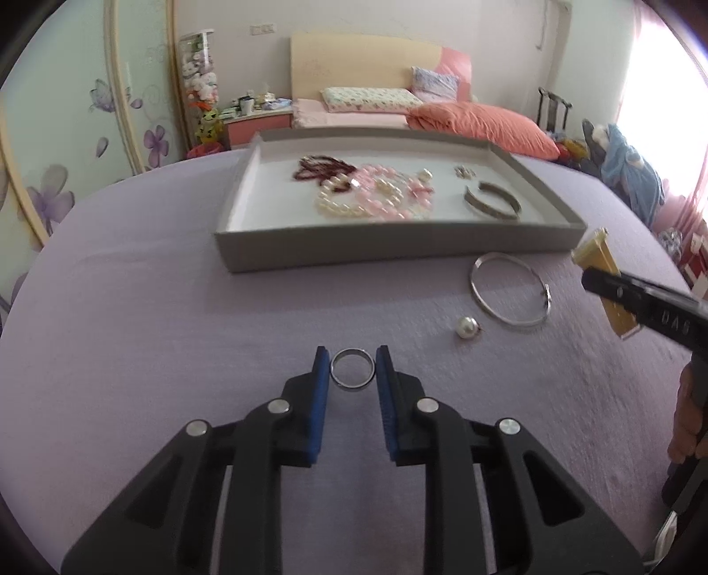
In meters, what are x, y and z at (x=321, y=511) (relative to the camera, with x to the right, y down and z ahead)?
(-0.014, 0.097, 0.089)

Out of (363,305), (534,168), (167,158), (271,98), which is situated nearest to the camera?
(363,305)

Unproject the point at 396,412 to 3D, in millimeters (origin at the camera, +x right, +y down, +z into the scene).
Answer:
(13, 37, 74)

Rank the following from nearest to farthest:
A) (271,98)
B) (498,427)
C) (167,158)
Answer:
(498,427)
(167,158)
(271,98)

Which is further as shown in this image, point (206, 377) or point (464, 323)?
point (464, 323)

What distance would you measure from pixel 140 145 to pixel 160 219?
1.436 meters

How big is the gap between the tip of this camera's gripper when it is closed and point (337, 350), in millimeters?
15

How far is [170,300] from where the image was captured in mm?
156

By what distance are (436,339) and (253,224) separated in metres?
0.162

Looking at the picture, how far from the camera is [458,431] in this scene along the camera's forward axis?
0.200 ft

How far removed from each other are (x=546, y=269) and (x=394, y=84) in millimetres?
2167

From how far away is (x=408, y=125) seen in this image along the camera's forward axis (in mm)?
1337

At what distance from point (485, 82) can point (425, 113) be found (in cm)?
150.1

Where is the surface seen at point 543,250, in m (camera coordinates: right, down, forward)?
(0.176, -0.036, 0.204)

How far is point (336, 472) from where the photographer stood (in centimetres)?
10.1

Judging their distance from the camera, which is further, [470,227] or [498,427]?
[470,227]

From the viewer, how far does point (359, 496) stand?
9.5cm

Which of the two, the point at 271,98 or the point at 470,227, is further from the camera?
the point at 271,98

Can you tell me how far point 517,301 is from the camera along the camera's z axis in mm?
170

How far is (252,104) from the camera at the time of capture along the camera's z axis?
1.463 metres

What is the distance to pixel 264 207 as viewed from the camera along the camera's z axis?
0.223 meters

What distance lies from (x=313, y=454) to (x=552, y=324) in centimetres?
18.4

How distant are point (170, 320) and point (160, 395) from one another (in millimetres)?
51

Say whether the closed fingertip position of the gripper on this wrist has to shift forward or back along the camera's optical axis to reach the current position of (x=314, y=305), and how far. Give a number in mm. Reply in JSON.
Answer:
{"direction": "forward", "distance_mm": 30}

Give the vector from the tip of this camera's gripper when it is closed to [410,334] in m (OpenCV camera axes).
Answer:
(0.033, -0.009, 0.020)

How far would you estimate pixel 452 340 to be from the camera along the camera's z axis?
149 millimetres

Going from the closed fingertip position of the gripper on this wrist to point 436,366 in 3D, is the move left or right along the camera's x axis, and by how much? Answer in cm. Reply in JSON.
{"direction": "right", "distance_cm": 4.6}
